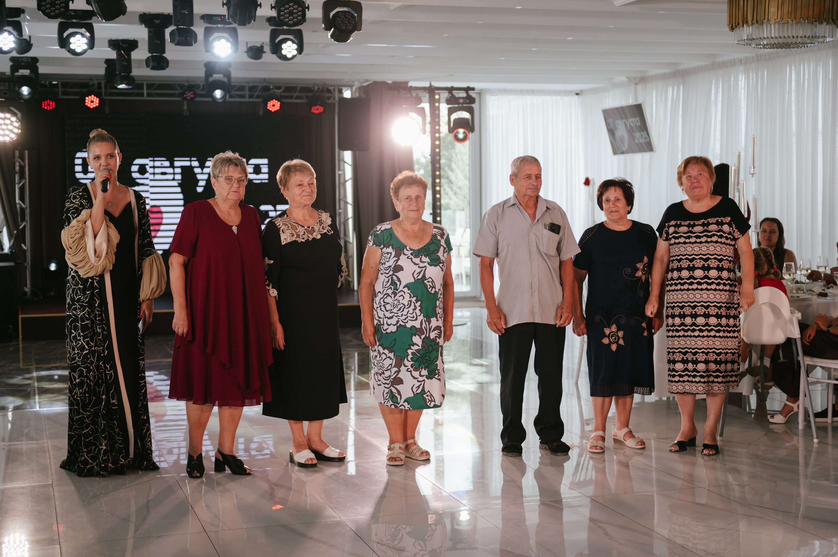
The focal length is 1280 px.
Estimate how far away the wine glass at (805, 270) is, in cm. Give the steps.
Edges: (805, 257), (805, 283)
Real size ≈ 17.6 cm
Apparent size = 283 - 257 = 26 px
Distance = focal length * real size / apparent size = 1280 * 17.6 / 26 = 866.5 cm
